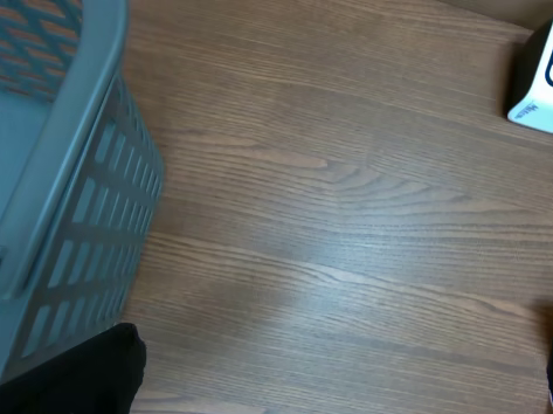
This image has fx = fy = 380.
1. lateral delta fingertips to the grey basket at pixel x=59, y=200
Tell me briefly. It may not be in the frame, in which case answer "N/A".
Around 11.7 cm left.
